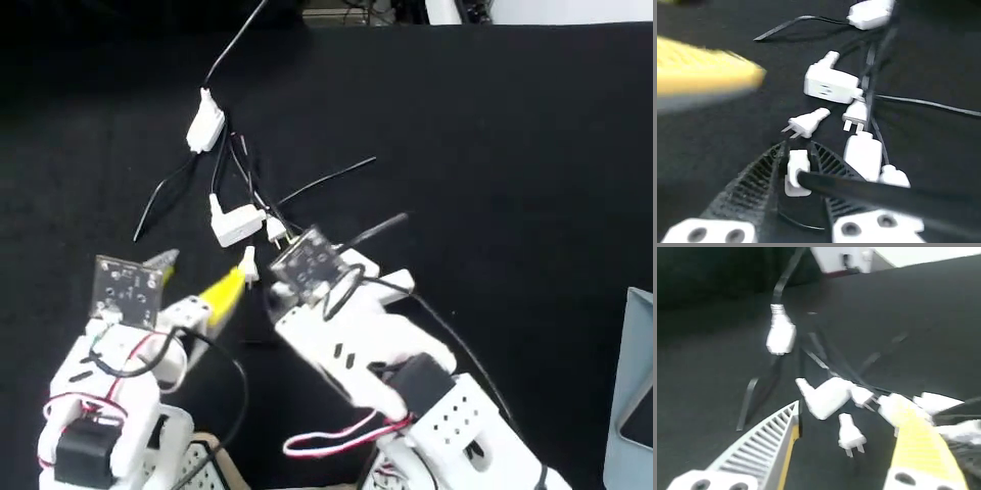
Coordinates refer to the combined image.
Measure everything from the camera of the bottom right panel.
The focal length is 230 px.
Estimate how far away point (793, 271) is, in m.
0.454
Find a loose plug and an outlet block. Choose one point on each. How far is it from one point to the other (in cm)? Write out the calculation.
Loose plug: pixel (849, 434), depth ≈ 23.8 cm
Outlet block: pixel (826, 398), depth ≈ 25.6 cm
Offset across the image ≈ 4.1 cm
Depth offset = 25.6 - 23.8 = 1.8 cm
Total distance = √(offset across the image² + depth offset²) = √(4.1² + 1.8²) = 4.5 cm
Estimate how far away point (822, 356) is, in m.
0.324
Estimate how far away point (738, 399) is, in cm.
29.1
